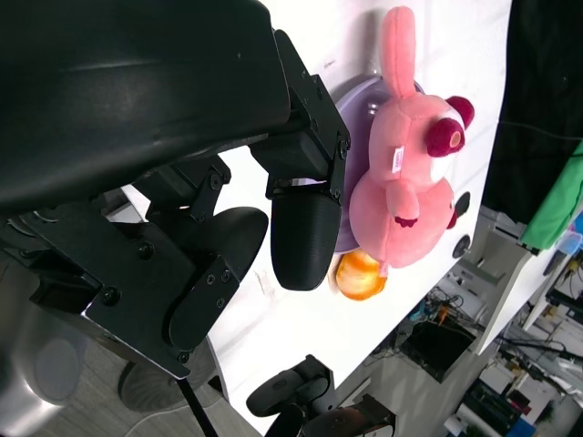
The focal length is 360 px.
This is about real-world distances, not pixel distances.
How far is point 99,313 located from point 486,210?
1.141 meters

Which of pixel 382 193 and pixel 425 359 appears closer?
pixel 382 193

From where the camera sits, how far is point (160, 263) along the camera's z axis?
3.39 inches

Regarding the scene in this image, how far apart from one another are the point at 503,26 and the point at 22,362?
642 millimetres

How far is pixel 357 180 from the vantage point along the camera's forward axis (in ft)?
1.268

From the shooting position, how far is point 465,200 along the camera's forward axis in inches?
26.36

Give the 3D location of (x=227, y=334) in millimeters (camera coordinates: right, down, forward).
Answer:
(-75, 126, 391)

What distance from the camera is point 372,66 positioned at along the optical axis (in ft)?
1.132

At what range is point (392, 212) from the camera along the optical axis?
32.1cm

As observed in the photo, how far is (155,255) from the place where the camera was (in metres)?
0.085

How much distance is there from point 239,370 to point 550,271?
152.9 cm

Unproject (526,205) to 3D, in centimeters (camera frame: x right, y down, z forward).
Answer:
(60.8, -3.5, 94.5)

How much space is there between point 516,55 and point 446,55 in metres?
0.473

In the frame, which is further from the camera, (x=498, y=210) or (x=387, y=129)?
(x=498, y=210)

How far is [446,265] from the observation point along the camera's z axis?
2.566 feet

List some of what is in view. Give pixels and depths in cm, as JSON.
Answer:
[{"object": "doll", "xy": [405, 174], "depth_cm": 32.0}]

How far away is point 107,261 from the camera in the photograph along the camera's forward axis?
7.5 centimetres

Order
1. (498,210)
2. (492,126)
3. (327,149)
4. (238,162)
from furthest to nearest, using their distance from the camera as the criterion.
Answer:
(498,210), (492,126), (238,162), (327,149)
